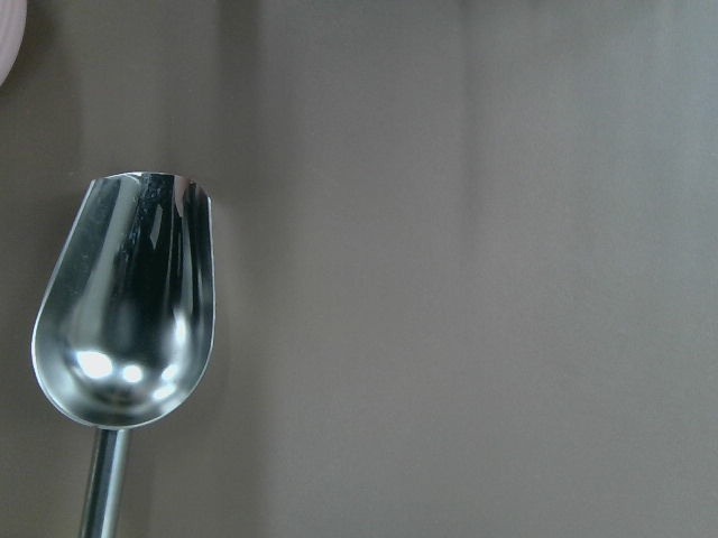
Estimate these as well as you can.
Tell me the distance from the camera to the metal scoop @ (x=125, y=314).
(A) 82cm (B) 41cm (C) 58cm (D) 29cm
D
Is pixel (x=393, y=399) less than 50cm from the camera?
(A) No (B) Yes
B
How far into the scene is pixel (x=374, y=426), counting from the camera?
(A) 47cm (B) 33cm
B
